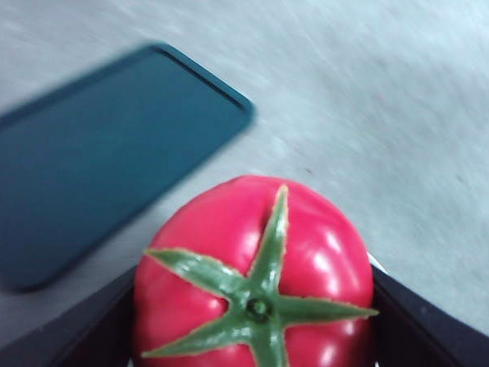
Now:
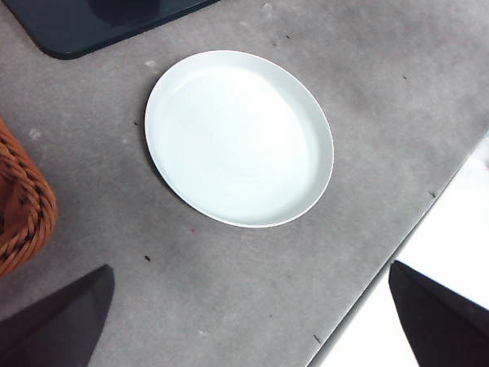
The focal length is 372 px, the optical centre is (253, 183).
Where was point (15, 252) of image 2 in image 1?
out of view
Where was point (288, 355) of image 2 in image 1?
out of view
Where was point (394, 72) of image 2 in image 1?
[445, 177]
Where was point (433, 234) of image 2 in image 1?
out of view
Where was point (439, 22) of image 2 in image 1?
[472, 100]
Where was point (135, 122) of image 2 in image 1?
hidden
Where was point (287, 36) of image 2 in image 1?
[308, 170]
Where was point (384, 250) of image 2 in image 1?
out of view
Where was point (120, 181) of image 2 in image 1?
out of view
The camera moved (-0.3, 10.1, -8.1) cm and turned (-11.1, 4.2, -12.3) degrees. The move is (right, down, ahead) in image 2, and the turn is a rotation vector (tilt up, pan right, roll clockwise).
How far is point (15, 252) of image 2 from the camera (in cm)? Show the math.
Same point in image 1: out of view, so can't triangulate
Depth by eye ≈ 21.9 cm
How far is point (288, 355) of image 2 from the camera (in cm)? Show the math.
Same point in image 1: out of view, so can't triangulate
Depth by eye ≈ 31.1 cm
